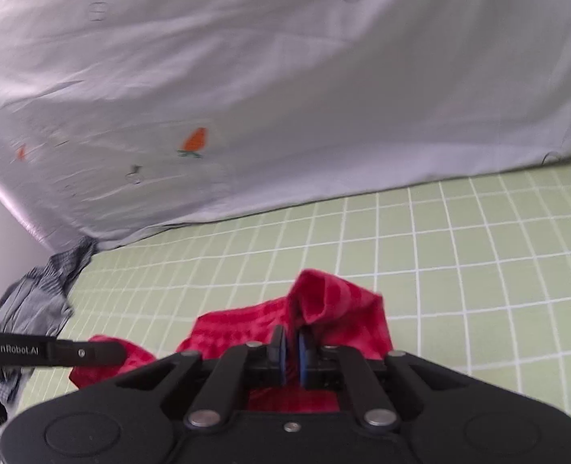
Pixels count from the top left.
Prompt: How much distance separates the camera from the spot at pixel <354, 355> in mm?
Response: 86 mm from the camera.

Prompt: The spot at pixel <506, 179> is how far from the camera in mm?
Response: Maybe 273 mm.

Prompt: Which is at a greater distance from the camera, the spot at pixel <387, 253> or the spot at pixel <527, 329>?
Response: It's the spot at pixel <387, 253>.

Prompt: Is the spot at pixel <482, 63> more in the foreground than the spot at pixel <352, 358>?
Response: no

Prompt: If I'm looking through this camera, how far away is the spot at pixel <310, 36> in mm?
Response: 254 mm from the camera.

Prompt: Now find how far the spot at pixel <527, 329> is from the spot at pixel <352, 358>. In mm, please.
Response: Roughly 181 mm in a straight line.

